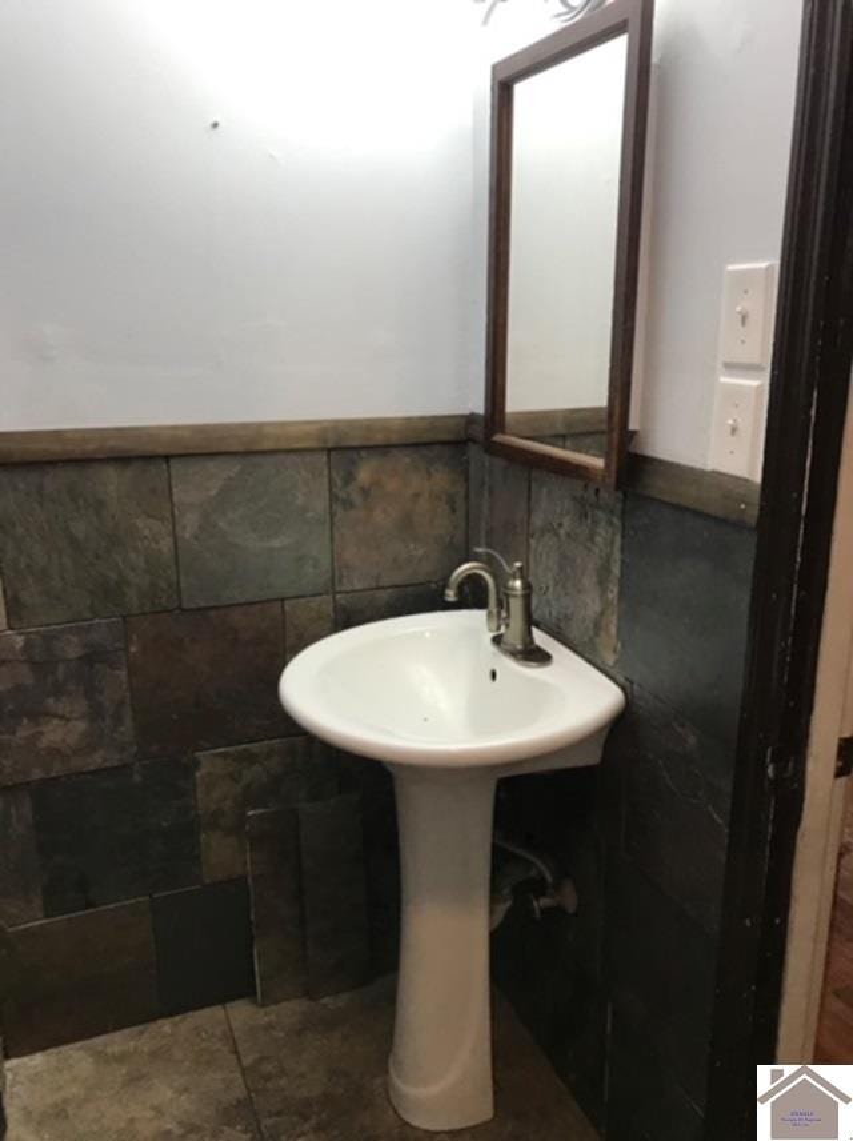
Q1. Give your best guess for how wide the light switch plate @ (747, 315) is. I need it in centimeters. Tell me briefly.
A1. Around 6 centimetres, I'd say.

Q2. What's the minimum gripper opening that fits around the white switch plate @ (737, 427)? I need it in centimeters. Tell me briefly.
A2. I'd put it at 6 centimetres.

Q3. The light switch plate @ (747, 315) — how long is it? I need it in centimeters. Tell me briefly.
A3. Maybe 12 centimetres.

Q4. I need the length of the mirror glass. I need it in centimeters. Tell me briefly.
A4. Roughly 55 centimetres.

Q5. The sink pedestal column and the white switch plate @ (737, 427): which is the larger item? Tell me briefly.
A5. my pick is the sink pedestal column

